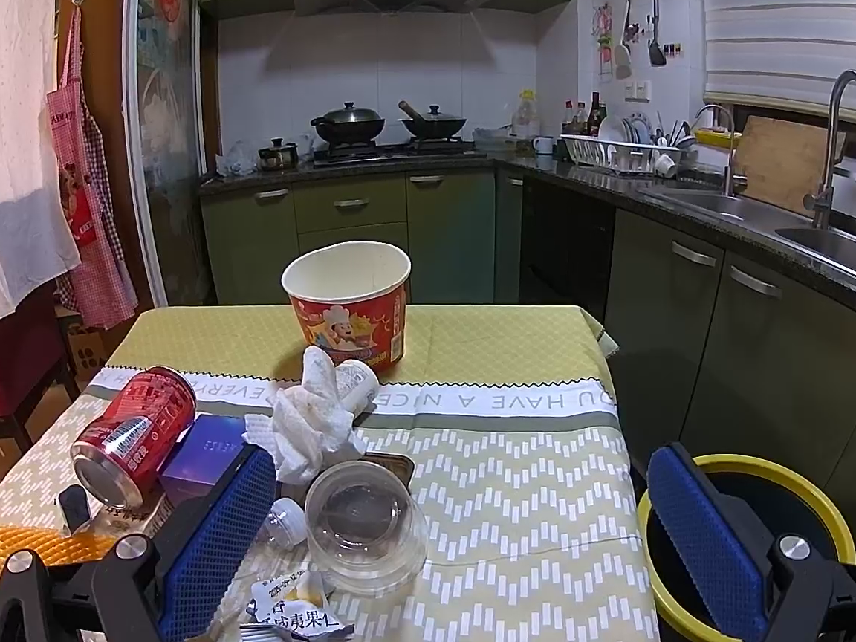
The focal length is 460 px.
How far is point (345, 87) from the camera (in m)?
2.065
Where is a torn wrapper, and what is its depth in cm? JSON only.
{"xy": [293, 627], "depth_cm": 18.2}
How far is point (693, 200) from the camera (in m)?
1.067
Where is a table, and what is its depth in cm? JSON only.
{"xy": [519, 579], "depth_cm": 26.2}
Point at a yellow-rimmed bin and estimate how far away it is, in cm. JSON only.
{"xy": [794, 504], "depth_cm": 35.3}
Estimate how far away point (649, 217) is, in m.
1.032
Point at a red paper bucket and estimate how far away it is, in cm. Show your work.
Position in the image: (348, 304)
Edge pixels: (288, 297), (405, 308)
Apparent size = √((405 - 288)² + (308 - 297)²) = 118 px
Actual size ≈ 11.8 cm
Depth = focal length · actual size / apparent size = 460 · 11.8 / 118 = 46.0 cm
